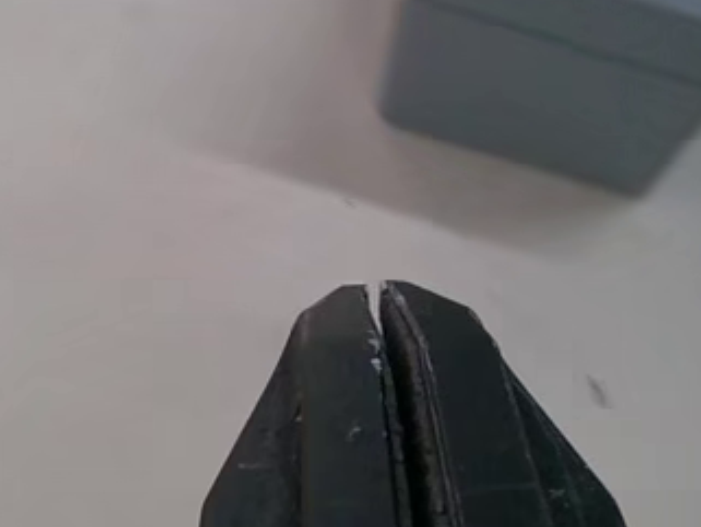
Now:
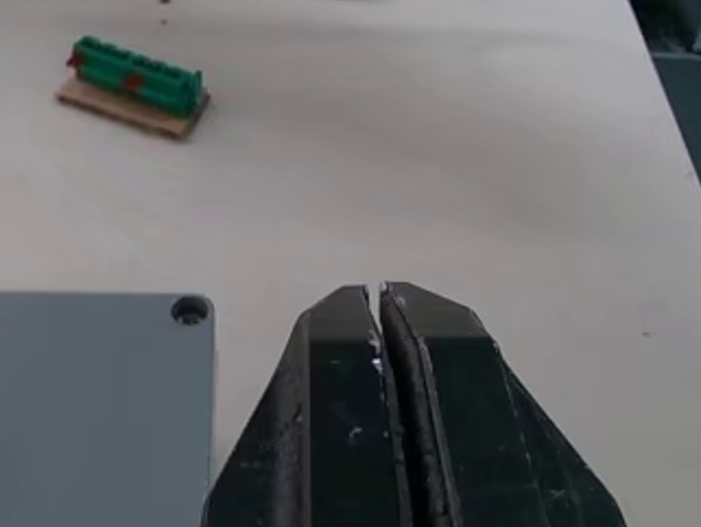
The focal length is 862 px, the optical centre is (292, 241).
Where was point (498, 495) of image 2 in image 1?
on the gripper
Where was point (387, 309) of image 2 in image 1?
on the gripper
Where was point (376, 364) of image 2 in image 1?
on the gripper
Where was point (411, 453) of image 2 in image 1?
on the gripper
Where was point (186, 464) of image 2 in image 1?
out of view
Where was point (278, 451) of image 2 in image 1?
on the gripper
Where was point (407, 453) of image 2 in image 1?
on the gripper
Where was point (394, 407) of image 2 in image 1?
on the gripper
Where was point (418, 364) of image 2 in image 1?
on the gripper
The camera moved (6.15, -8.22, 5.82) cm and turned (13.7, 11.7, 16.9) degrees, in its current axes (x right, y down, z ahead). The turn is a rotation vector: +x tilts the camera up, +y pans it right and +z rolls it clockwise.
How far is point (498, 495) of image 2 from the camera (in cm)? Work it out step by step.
Same point in image 1: it moves with the camera, so can't triangulate
Depth by eye ≈ 6.3 cm
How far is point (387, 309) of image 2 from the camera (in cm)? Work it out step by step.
Same point in image 1: it moves with the camera, so can't triangulate
Depth by eye ≈ 8.8 cm
